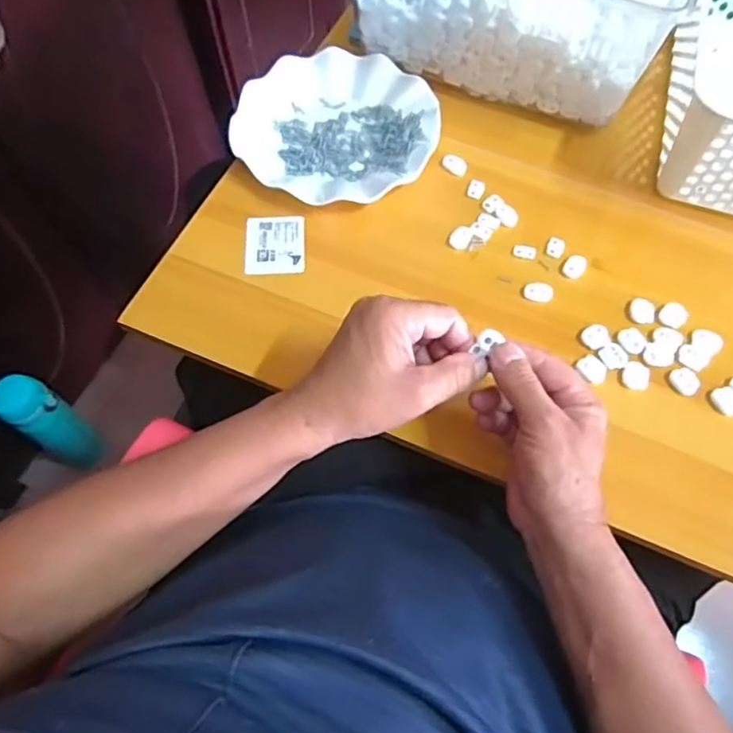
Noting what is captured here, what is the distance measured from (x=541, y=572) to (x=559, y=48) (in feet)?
1.413

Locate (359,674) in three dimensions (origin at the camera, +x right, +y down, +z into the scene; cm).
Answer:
(-0.3, 14.4, 28.1)

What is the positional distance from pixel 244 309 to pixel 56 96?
44.3 cm

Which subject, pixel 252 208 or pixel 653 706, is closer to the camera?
pixel 653 706

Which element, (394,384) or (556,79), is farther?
(556,79)

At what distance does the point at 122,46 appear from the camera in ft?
2.602

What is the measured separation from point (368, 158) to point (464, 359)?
0.888 feet

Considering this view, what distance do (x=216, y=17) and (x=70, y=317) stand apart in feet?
1.518

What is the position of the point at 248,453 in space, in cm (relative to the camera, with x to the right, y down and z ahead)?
(-6.9, 5.2, 36.3)

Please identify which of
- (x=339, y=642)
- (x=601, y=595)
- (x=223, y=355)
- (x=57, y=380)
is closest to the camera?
(x=339, y=642)

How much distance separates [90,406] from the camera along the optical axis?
3.416 feet

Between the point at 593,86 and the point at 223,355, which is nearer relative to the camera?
the point at 223,355

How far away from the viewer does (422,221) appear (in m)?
0.540

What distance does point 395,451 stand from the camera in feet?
1.573

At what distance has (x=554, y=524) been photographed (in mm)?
347

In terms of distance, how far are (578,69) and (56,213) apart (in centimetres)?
64.7

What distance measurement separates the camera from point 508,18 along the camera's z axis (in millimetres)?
510

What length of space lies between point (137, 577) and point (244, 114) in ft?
1.359

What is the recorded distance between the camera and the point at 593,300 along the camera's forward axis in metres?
0.502

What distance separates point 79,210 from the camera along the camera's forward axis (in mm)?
830

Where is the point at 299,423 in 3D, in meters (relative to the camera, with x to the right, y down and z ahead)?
(-0.039, 0.034, 0.361)

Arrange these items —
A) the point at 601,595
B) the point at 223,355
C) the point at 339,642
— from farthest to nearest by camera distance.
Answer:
the point at 223,355, the point at 601,595, the point at 339,642

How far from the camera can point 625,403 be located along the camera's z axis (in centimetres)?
46.2
